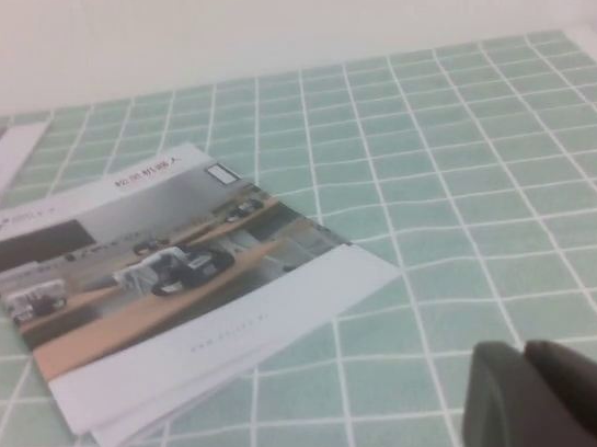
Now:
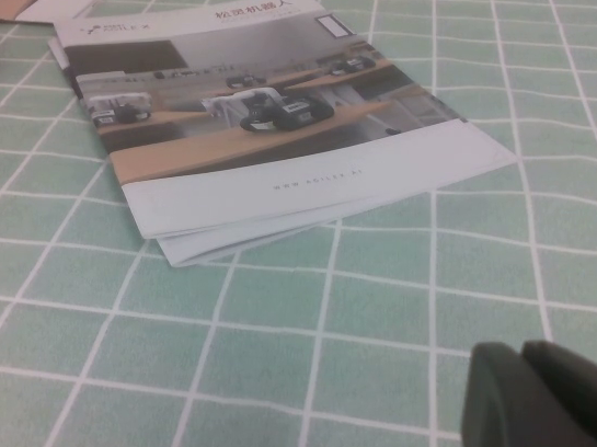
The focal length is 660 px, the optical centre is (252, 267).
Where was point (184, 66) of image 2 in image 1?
[92, 242]
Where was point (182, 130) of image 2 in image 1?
[98, 310]
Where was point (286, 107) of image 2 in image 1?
[191, 264]
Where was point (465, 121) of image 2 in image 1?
[350, 244]
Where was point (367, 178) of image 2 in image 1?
[273, 320]
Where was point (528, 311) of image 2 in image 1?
[435, 423]
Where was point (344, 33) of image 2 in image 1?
[232, 179]
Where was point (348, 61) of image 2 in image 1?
[240, 206]
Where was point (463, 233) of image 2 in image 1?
[366, 357]
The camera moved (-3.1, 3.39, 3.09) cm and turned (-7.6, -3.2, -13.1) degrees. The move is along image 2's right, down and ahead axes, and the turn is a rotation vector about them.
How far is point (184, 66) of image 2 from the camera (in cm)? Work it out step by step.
In image 1: (92, 242)
Lens distortion: small
With the camera's turn undone = (92, 242) rotated by (7.6, 3.2, 13.1) degrees = (148, 123)
Shift in y = 123 - 66 = 57 px
Pixels from centre = 123 - 267 = -144 px
Depth = (focal length * move down - pixels from centre * move ahead) / shift = (660 * 3.39 - (-144) * 3.09) / 57 = (2237.4 - (-444.96)) / 57 = 2682.36 / 57 = 47.1 cm
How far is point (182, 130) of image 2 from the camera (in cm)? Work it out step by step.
In image 1: (98, 310)
Lens distortion: small
With the camera's turn undone = (98, 310) rotated by (7.6, 3.2, 13.1) degrees = (140, 191)
Shift in y = 191 - 130 = 61 px
Pixels from centre = 191 - 267 = -76 px
Depth = (focal length * move down - pixels from centre * move ahead) / shift = (660 * 3.39 - (-76) * 3.09) / 61 = (2237.4 - (-234.84)) / 61 = 2472.24 / 61 = 40.5 cm
